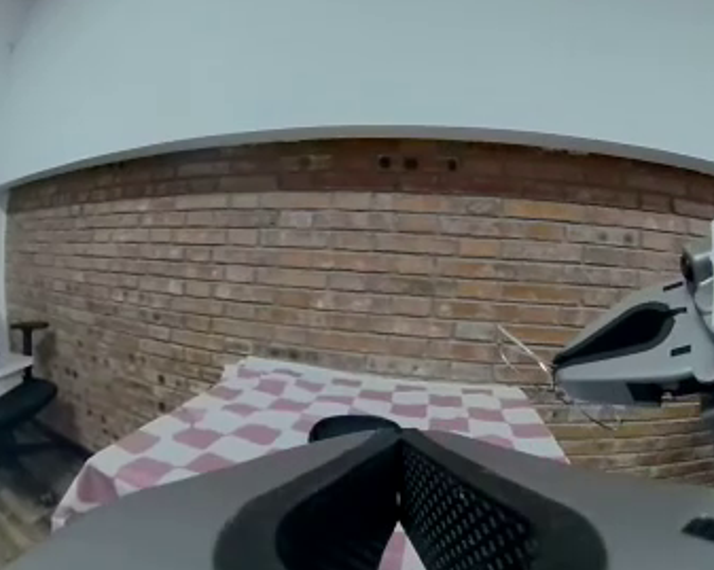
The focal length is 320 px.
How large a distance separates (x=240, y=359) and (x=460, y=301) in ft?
2.40

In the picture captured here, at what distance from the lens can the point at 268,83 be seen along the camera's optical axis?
0.81 meters

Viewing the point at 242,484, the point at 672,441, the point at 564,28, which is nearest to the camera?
the point at 242,484

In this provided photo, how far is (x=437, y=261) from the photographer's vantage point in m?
0.87

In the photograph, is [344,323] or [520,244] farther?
[344,323]

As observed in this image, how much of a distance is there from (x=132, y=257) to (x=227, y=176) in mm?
531

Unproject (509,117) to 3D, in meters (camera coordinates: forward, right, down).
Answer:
(0.665, 0.364, -0.409)

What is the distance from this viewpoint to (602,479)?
5.9 cm

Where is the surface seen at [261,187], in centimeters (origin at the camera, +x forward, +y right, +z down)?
(98.3, -30.6, -30.7)

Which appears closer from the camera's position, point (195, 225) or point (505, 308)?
point (505, 308)

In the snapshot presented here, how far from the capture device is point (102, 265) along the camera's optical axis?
1.19 metres

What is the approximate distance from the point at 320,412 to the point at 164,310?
0.78 meters

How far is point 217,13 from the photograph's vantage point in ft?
2.73

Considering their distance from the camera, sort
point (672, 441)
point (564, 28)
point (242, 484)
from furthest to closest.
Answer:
1. point (672, 441)
2. point (564, 28)
3. point (242, 484)

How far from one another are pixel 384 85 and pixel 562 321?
809 mm

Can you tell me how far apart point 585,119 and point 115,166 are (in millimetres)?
1667

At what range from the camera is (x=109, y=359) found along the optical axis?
4.006ft

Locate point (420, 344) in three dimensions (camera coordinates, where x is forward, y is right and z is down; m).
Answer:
(0.901, 0.181, 0.172)

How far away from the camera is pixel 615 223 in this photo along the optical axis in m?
0.74

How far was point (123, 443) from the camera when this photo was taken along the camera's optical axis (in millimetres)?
497

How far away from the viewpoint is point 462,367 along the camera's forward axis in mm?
876

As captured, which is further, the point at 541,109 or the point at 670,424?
the point at 670,424

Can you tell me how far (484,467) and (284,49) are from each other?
103.9cm
